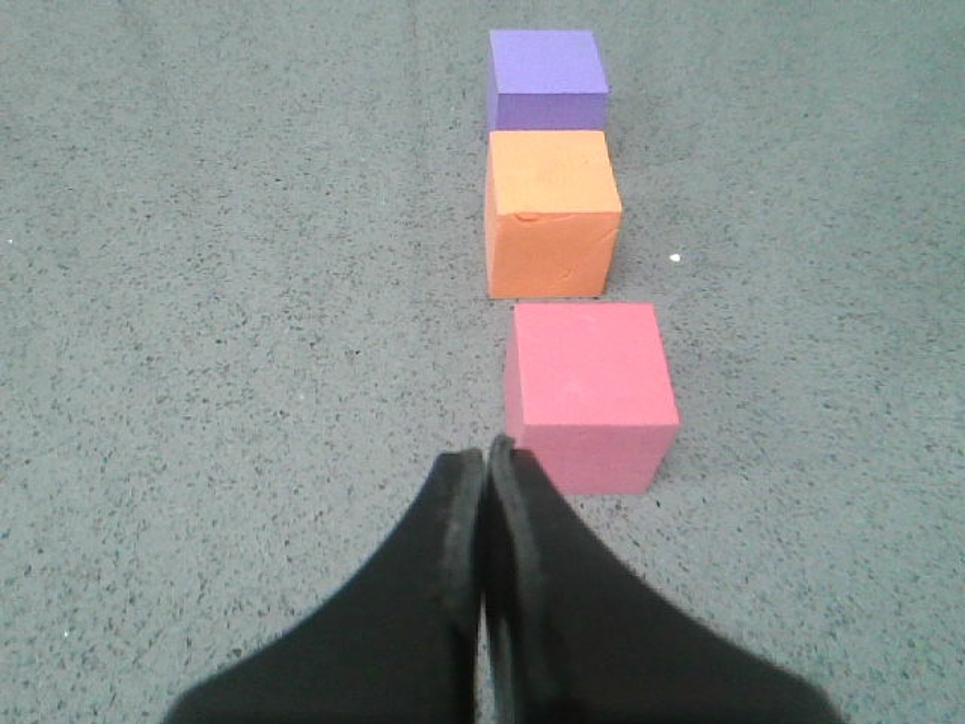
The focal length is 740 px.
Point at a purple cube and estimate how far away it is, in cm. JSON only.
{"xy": [548, 79], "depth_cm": 40.8}
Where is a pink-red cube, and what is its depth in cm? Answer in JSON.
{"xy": [591, 403], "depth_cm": 27.8}
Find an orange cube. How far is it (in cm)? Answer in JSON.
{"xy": [554, 210], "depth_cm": 34.1}
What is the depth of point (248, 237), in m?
0.406
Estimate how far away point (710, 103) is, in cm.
50.0
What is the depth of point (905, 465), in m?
0.336
